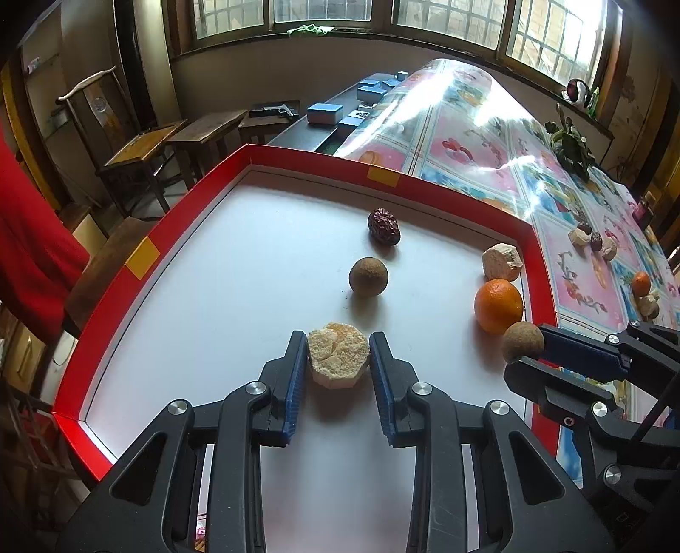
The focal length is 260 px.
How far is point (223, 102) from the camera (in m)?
1.253
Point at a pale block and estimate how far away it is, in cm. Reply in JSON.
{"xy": [502, 262], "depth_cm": 15.1}
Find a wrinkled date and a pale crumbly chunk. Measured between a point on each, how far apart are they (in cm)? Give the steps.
Wrinkled date: at (383, 226), depth ~ 16.7 cm
Pale crumbly chunk: at (337, 356), depth ~ 10.9 cm
Offset across the image ~ 7.4 cm
Depth offset = 16.7 - 10.9 = 5.8 cm
Total distance = sqrt(offset across the image**2 + depth offset**2) = sqrt(7.4**2 + 5.8**2) = 9.4 cm
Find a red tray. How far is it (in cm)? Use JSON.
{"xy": [140, 264], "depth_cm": 13.5}
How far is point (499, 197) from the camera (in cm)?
24.2
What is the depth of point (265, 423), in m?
0.068
